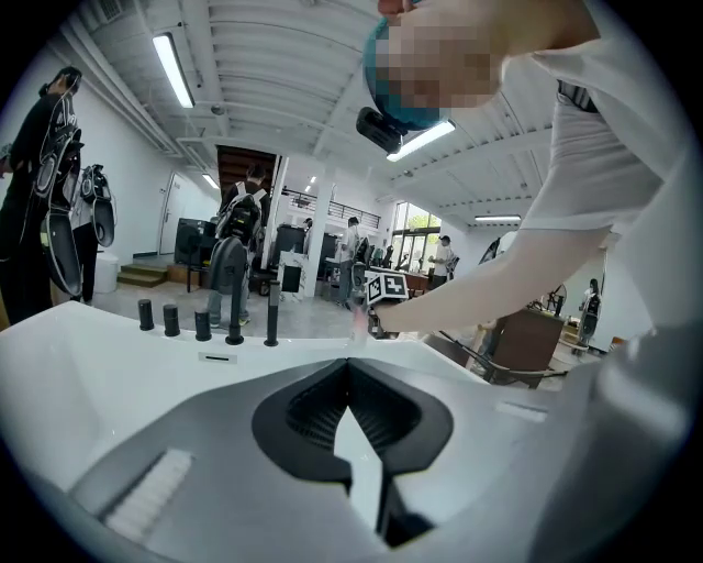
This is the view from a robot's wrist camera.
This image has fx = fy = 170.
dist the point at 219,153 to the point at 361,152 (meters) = 2.92
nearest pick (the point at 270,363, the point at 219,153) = point at 270,363
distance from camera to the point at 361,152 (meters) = 2.72
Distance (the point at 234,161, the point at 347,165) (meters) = 2.44
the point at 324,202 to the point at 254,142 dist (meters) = 1.75
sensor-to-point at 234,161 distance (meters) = 2.65
